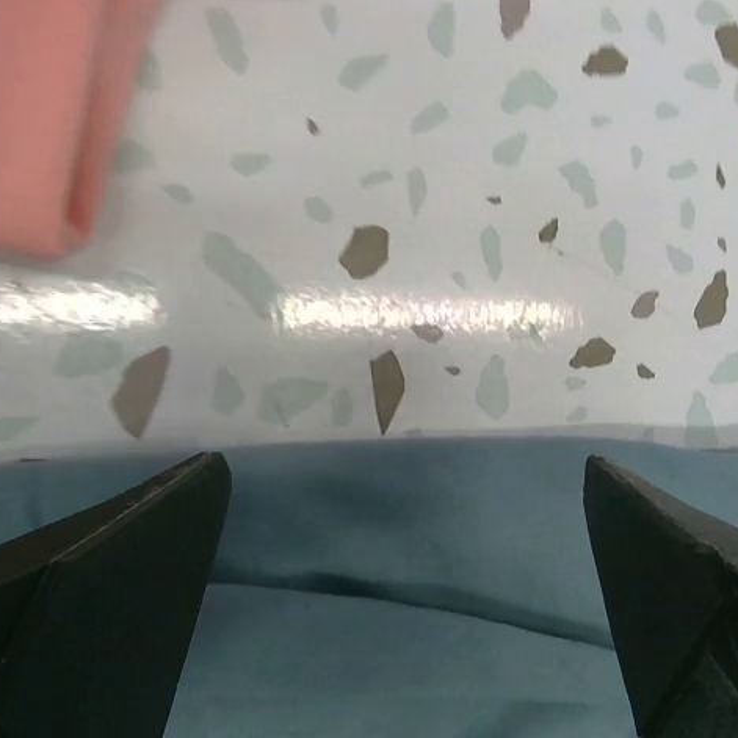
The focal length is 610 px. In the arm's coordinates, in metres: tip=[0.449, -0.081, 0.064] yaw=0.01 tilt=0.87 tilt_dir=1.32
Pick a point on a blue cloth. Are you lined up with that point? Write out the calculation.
Blue cloth: pixel (405, 588)
Spot straight below the gripper: (363, 440)
Gap right in the picture: about 0.012 m
Gap up in the picture: about -0.046 m
Picture right, in the arm's axes = (cos(yaw), sin(yaw)) = (cos(0.01), sin(0.01)) = (1.000, 0.010)
Picture up, in the arm's axes = (-sin(yaw), cos(yaw)) = (-0.010, 1.000)
Move = gap right * picture right + gap up * picture up = 0.012 * (1.000, 0.010) + (-0.046) * (-0.010, 1.000) = (0.012, -0.046) m
Target = tip + move = (0.449, -0.081) + (0.012, -0.046) = (0.461, -0.127) m
Distance to move = sqrt(0.012^2 + (-0.046)^2) = 0.048 m
Lined up (within 0.02 m)? 0.048 >= 0.02, so no
